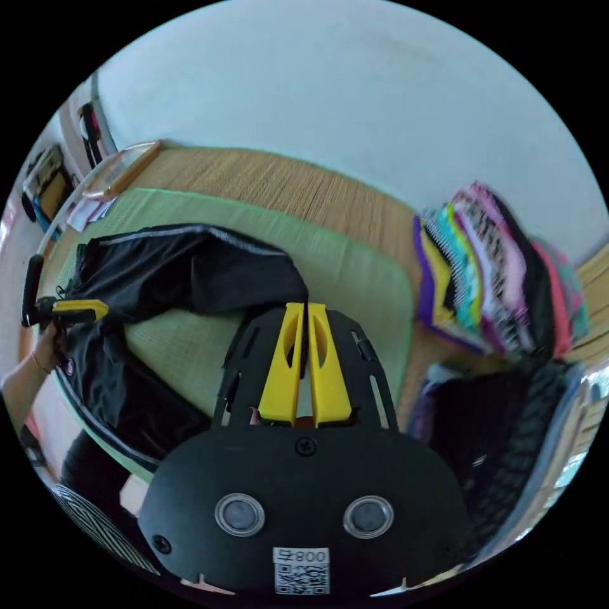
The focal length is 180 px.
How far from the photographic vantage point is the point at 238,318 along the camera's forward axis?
1.264 ft

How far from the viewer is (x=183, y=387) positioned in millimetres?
329

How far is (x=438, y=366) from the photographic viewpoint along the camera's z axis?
33.8 centimetres

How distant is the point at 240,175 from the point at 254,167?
2.46 inches

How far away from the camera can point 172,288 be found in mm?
357

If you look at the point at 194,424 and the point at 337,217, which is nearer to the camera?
the point at 194,424

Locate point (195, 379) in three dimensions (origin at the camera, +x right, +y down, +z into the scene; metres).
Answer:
(-0.256, 0.155, 0.342)

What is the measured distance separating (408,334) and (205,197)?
74.5 centimetres

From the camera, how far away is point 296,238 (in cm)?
46.5

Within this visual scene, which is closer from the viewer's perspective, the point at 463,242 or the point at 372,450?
the point at 372,450

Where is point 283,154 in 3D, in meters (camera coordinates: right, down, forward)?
(-0.094, -0.607, 0.541)

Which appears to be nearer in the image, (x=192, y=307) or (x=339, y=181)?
(x=192, y=307)

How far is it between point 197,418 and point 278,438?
409 millimetres

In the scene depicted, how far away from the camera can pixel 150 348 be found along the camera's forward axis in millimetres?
331

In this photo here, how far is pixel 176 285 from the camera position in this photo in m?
0.36

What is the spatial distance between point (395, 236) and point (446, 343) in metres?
0.39

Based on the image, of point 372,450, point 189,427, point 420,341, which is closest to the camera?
point 372,450

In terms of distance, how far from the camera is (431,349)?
1.476 ft

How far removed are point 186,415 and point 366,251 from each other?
0.63 metres

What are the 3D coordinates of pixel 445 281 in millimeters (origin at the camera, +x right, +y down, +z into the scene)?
(361, -74, 389)

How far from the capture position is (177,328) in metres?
0.36

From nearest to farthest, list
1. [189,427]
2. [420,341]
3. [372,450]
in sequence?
1. [372,450]
2. [189,427]
3. [420,341]

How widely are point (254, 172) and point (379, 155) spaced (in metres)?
0.44
